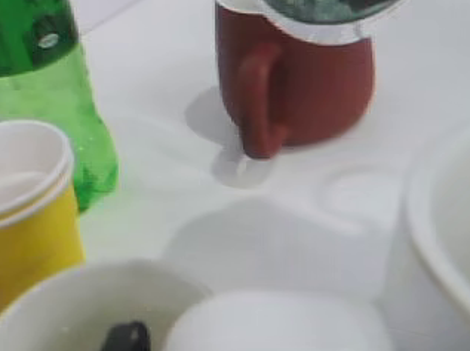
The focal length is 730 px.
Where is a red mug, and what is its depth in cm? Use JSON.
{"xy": [291, 91], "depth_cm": 39.5}
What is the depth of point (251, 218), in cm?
38.0
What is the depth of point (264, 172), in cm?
41.0
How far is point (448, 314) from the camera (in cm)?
8.1
